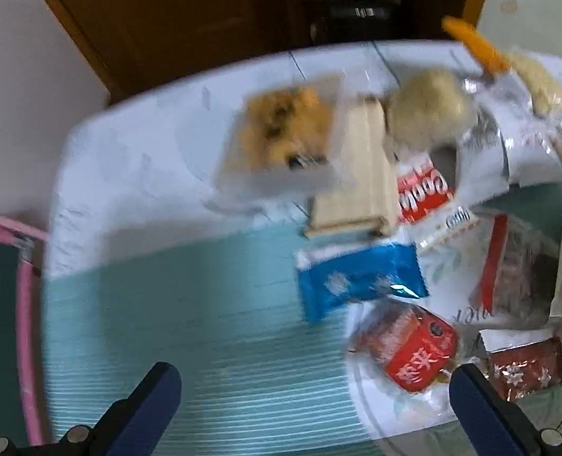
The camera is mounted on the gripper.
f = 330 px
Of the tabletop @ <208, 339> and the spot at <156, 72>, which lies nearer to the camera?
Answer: tabletop @ <208, 339>
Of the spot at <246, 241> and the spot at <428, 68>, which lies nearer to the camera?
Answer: spot at <246, 241>
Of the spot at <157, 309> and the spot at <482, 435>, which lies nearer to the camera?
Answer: spot at <482, 435>
